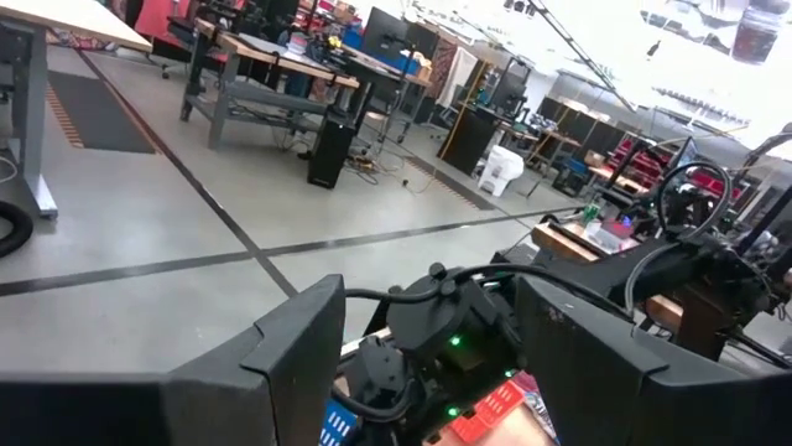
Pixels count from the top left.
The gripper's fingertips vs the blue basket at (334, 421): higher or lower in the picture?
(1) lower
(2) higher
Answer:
2
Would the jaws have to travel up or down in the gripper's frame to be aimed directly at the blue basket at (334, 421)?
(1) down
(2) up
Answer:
1
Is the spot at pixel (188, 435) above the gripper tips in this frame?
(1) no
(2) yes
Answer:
1
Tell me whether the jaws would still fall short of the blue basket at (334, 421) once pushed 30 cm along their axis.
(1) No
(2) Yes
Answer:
1
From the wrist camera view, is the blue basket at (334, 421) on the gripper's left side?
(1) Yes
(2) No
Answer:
1
